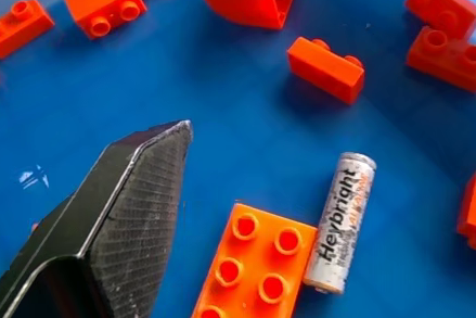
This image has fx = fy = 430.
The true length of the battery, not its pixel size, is five centimetres.
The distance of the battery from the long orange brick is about four centimetres.
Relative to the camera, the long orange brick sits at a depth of fourteen centimetres.
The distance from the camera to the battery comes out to fifteen centimetres.
